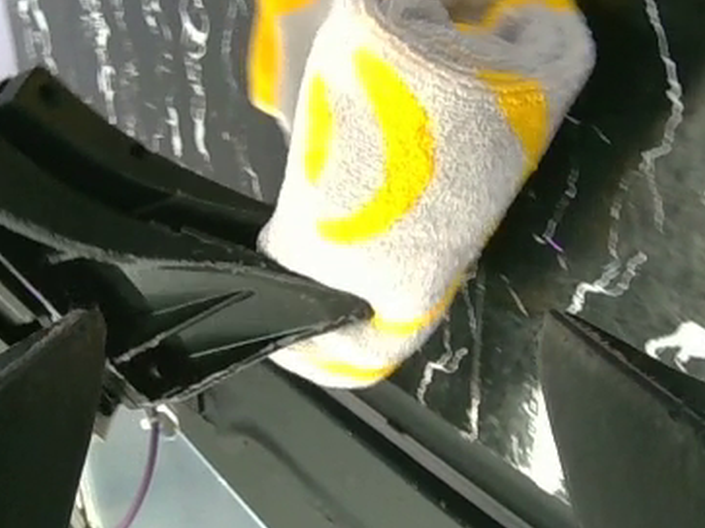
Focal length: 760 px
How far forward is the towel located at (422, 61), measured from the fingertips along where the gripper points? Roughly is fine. Approx. 0.05 meters.
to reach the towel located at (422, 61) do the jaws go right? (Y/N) Y
